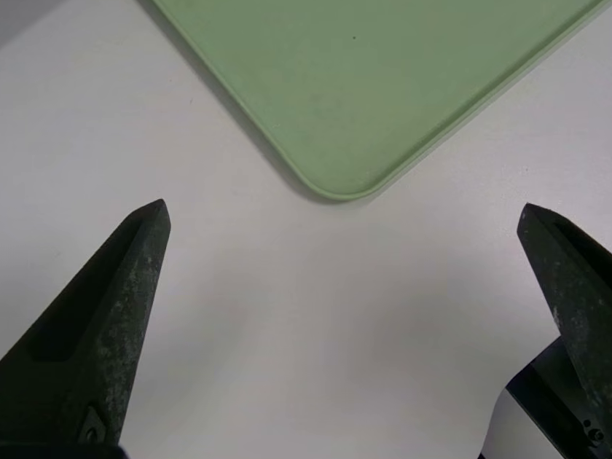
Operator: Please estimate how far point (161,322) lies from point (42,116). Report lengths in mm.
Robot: roughly 151 millimeters
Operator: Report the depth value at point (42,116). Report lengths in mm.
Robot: roughly 297 millimeters
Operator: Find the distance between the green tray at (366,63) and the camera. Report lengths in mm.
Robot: roughly 305 millimeters
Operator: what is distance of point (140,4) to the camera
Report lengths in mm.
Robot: roughly 308 millimeters
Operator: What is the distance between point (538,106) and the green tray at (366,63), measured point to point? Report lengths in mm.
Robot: roughly 116 millimeters
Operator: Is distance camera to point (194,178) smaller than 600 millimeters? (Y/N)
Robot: Y
